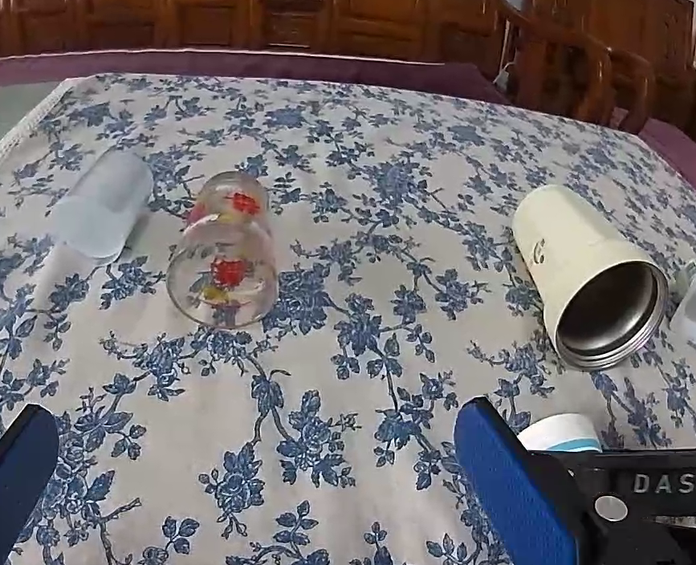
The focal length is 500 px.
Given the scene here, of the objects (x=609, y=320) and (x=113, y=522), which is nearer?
(x=113, y=522)

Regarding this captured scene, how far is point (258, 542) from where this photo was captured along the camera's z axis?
20.2cm

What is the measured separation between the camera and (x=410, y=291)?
0.355 metres

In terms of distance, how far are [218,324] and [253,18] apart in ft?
3.716

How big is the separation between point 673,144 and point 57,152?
1450mm

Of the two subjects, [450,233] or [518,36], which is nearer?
[450,233]

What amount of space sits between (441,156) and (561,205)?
0.216 m

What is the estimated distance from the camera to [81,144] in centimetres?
45.2

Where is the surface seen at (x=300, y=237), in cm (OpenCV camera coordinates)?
(-3.7, -3.5, 38.2)

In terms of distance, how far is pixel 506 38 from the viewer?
1205 mm

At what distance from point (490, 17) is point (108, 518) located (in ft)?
4.721

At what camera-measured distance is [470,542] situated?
0.713 feet

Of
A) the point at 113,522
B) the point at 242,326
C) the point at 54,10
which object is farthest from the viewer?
the point at 54,10

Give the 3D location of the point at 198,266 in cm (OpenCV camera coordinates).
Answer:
(-9.0, -1.0, 29.1)

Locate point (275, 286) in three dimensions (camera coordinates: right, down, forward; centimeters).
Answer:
(-4.7, 0.2, 32.2)

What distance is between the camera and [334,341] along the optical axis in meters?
0.306

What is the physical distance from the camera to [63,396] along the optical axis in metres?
0.237

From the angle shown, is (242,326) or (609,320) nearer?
(242,326)

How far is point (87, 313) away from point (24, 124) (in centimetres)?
35.0

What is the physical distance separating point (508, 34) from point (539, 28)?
208 millimetres

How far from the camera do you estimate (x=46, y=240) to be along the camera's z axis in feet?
1.086

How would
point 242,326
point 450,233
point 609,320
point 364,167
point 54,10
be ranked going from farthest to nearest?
point 54,10 > point 364,167 > point 450,233 > point 609,320 > point 242,326

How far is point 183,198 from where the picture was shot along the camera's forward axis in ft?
1.309
